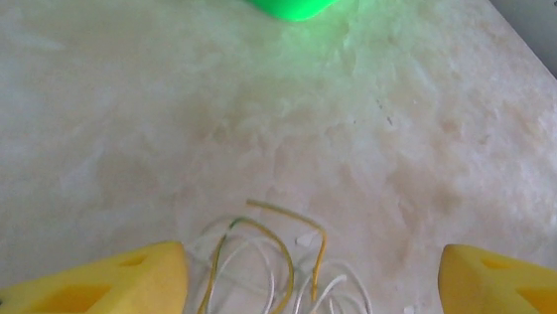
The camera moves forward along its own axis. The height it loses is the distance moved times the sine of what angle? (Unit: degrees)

53

